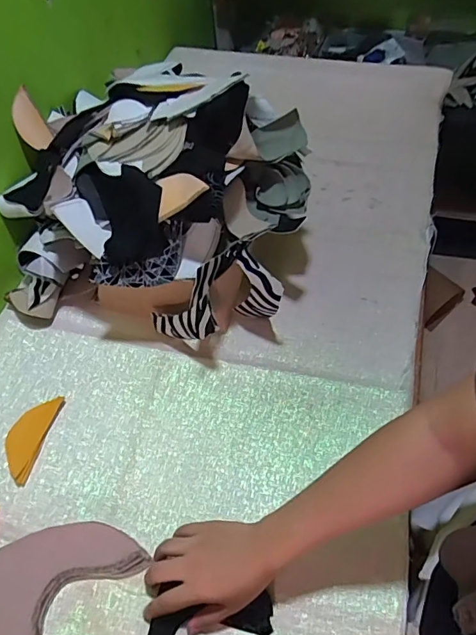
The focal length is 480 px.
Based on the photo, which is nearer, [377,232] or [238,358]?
[238,358]

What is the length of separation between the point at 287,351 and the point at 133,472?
250 millimetres

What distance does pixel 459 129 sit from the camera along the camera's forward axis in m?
1.054

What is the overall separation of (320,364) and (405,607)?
284 millimetres

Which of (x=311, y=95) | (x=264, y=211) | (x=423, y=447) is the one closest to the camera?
(x=423, y=447)

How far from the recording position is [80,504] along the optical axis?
1.781 ft

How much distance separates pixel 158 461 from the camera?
0.570 meters

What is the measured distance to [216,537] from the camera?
1.515 feet

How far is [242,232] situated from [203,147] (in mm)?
109

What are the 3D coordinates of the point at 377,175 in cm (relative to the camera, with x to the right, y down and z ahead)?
(24.0, -24.3, 82.0)

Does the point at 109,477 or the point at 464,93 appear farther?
the point at 464,93

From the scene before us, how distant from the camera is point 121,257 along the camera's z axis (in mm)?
575

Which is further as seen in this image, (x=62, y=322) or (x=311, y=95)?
(x=311, y=95)

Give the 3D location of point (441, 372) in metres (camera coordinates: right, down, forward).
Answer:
(0.562, 0.151, 1.307)

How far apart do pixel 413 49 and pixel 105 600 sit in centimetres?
124.9

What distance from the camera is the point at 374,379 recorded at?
2.006ft

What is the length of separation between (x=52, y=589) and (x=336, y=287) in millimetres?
515

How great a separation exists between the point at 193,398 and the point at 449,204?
1048 millimetres

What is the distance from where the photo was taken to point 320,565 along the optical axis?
0.491m

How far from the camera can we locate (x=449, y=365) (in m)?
1.319

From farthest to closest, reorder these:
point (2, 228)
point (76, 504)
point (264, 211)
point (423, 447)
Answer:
point (2, 228) → point (264, 211) → point (76, 504) → point (423, 447)

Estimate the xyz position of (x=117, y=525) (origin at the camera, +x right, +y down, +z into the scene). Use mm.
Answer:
(-134, 231, 525)

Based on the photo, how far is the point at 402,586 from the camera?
47.6cm
